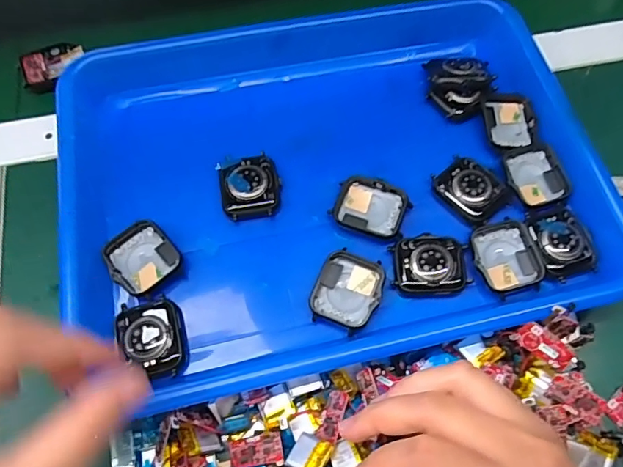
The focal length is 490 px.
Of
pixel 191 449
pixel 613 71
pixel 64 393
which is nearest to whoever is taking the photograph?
pixel 64 393

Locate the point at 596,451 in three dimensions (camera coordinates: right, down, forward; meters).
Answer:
(0.150, 0.115, 0.245)

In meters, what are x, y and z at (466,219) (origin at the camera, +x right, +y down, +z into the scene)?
(0.098, -0.009, 0.305)

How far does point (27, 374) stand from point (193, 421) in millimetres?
104

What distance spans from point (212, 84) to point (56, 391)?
248 mm

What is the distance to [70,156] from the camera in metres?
0.307

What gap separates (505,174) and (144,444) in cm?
27.0

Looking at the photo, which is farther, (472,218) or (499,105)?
(499,105)

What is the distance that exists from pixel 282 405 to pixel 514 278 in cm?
15.5

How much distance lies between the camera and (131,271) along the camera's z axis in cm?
29.8

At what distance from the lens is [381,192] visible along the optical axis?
31.2cm

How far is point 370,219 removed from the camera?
30.7cm

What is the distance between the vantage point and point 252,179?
0.311 metres

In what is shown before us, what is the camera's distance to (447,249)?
0.289m

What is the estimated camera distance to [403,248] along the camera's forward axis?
0.959 feet

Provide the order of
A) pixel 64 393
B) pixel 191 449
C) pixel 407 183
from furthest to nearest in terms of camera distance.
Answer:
pixel 407 183, pixel 191 449, pixel 64 393

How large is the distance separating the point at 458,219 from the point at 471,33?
0.532 feet

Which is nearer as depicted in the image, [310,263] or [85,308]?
[85,308]

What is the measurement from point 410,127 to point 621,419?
22.3cm

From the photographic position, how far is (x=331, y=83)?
0.363 meters

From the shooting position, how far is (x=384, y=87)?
0.354 meters

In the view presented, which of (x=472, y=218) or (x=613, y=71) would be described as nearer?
(x=472, y=218)

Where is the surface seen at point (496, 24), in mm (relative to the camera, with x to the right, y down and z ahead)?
(139, -156, 362)
